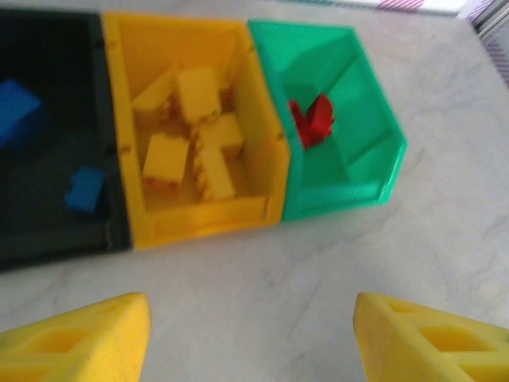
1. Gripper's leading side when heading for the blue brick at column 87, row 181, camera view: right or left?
left
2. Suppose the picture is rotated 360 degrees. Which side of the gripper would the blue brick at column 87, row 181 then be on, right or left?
left
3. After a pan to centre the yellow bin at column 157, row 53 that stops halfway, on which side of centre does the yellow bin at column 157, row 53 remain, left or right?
left
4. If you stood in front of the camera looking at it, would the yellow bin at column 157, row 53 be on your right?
yes
